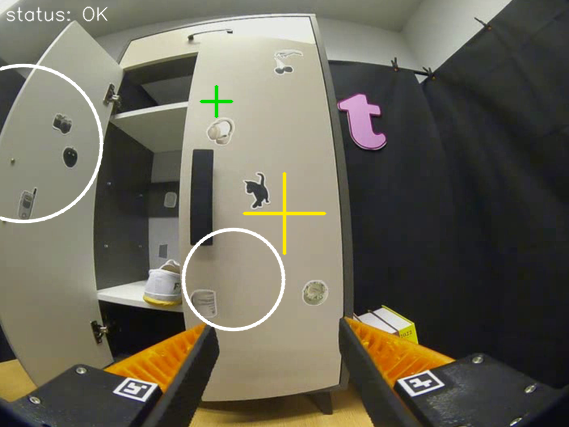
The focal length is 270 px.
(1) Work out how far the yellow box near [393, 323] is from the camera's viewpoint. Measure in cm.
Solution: Maybe 45.8 centimetres.
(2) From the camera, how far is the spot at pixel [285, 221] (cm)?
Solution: Looks like 42.7 centimetres.
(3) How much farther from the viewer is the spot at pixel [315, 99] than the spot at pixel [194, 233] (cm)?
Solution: 6.6 centimetres farther.
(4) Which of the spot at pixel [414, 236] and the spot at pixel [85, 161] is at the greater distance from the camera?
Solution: The spot at pixel [414, 236] is deeper.
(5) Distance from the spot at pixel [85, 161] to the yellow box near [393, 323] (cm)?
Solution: I get 73.6 centimetres.
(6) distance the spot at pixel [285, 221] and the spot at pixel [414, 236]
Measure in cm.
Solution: It's about 65.2 centimetres.
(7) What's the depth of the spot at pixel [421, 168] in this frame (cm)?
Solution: About 91.4 centimetres from the camera.
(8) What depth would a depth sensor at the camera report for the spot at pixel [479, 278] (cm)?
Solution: 71.1 centimetres.
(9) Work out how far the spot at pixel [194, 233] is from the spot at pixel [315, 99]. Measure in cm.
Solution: I'd say 36.3 centimetres.
